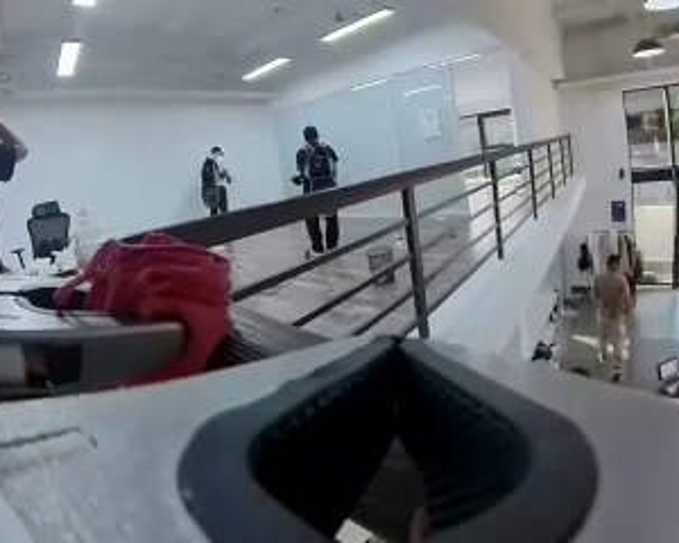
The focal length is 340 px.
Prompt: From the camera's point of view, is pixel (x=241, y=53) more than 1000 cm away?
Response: nope

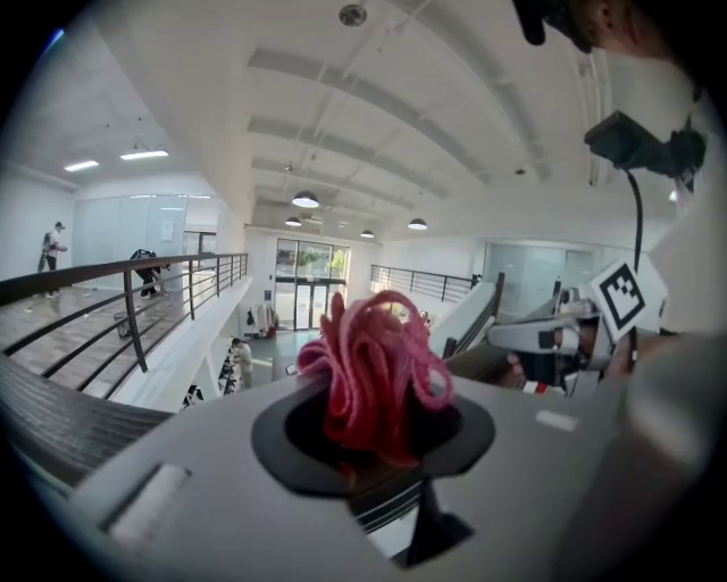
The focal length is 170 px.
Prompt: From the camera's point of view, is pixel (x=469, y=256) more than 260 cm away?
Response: yep

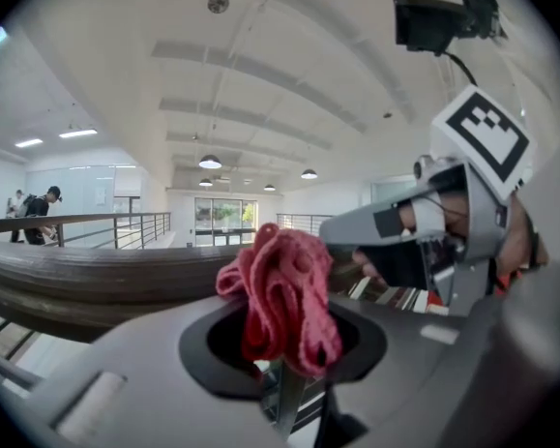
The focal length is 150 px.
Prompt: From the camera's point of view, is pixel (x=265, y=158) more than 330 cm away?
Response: yep

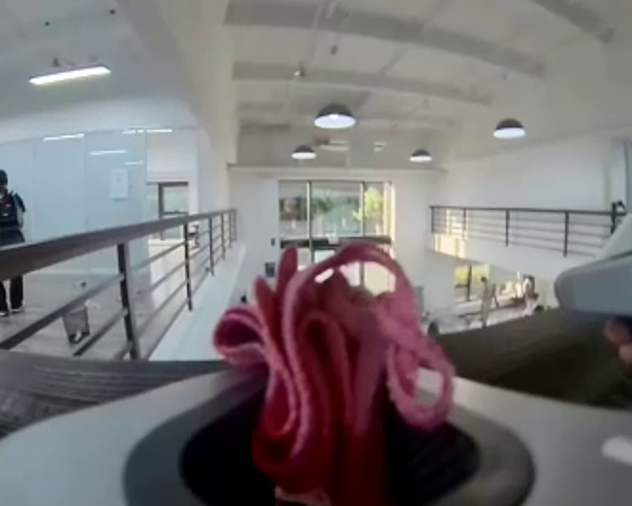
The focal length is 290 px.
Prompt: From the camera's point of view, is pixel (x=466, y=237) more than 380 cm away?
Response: yep

